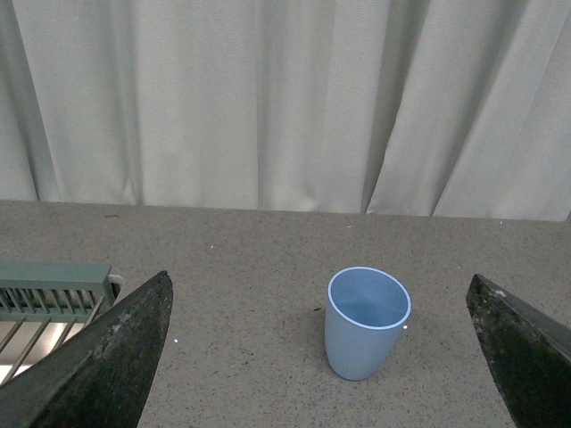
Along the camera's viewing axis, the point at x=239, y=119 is 0.555 m out.
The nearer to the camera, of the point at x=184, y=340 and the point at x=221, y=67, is the point at x=184, y=340.
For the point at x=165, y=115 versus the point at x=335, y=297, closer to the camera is the point at x=335, y=297.
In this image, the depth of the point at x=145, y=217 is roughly 0.613 m.
